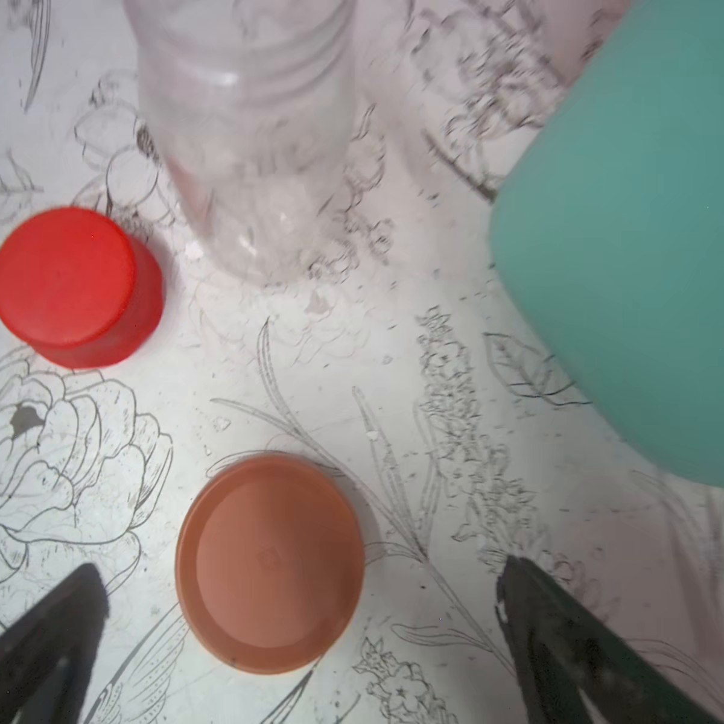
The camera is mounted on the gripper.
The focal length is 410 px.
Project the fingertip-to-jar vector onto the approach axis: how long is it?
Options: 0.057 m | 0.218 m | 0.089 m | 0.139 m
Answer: 0.057 m
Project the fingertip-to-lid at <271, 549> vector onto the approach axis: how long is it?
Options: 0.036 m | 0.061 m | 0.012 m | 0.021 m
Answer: 0.061 m
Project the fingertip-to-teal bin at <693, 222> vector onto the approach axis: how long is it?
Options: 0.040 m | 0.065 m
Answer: 0.065 m
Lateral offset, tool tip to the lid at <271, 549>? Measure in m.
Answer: 0.015 m to the left.
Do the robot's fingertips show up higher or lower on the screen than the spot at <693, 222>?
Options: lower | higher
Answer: lower
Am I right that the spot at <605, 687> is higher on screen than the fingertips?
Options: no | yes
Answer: no
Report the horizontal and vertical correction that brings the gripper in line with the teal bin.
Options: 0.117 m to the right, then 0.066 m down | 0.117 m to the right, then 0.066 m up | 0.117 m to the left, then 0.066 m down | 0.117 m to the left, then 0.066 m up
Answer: 0.117 m to the right, then 0.066 m up
